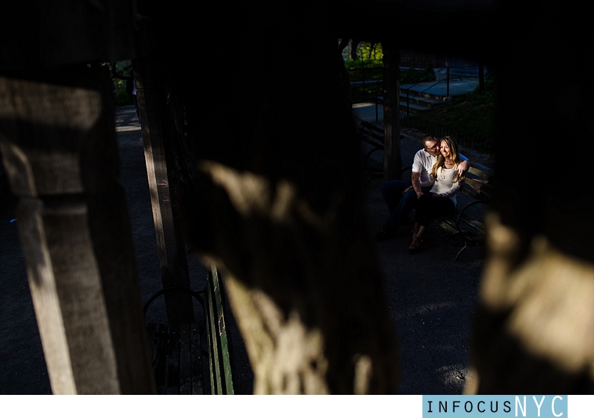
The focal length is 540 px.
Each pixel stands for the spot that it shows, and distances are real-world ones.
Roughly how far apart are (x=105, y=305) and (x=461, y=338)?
3.77 m

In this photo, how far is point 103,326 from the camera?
1.32 meters

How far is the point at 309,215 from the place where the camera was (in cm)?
141

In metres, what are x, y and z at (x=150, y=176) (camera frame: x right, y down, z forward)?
(-1.14, -0.25, 4.21)

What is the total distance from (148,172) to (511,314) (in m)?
3.53

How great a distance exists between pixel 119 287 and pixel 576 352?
104 cm

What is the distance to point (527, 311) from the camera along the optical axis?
117 centimetres

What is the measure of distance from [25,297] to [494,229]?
5707 mm

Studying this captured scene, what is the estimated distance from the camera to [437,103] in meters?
16.0

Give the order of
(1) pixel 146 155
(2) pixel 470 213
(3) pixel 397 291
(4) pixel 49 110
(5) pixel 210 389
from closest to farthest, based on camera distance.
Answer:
(4) pixel 49 110 → (5) pixel 210 389 → (1) pixel 146 155 → (3) pixel 397 291 → (2) pixel 470 213

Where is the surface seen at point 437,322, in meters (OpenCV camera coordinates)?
(1.24, 1.00, 4.76)

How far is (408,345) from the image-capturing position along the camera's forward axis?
4473mm

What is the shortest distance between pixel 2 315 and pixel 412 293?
160 inches

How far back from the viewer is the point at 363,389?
64.0 inches

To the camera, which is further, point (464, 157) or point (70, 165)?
point (464, 157)

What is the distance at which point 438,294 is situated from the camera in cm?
522

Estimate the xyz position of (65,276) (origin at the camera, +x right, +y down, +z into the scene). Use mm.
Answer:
(-539, 158, 1259)

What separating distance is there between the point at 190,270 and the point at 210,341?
2.76 meters

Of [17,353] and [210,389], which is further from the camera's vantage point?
[17,353]

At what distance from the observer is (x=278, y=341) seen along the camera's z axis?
1.53 m

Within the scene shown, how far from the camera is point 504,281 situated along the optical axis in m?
1.20

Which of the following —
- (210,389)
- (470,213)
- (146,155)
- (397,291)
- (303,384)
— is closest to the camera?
(303,384)

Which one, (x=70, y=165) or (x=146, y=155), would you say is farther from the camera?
(x=146, y=155)
